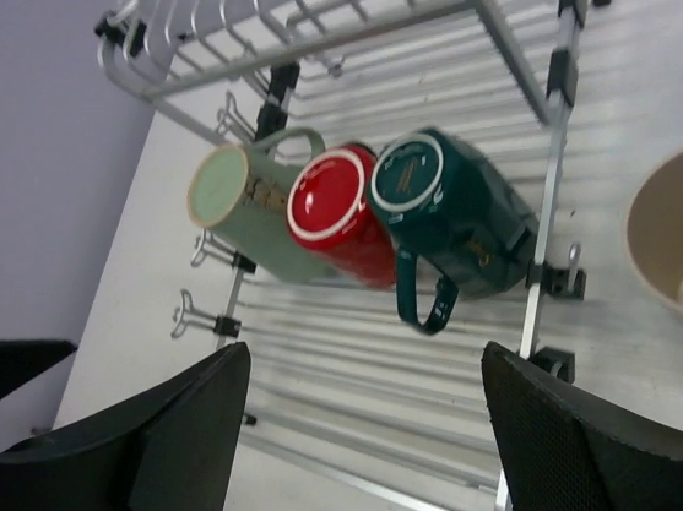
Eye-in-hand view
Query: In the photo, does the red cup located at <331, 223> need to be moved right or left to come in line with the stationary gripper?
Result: right
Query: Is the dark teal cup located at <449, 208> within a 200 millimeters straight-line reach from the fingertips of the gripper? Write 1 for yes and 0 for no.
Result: 1
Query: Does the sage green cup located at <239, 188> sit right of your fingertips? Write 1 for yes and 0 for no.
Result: 0
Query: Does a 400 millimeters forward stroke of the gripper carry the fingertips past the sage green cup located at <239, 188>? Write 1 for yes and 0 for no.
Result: 1
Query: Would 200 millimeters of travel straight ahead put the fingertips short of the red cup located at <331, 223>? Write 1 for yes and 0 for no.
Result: 0
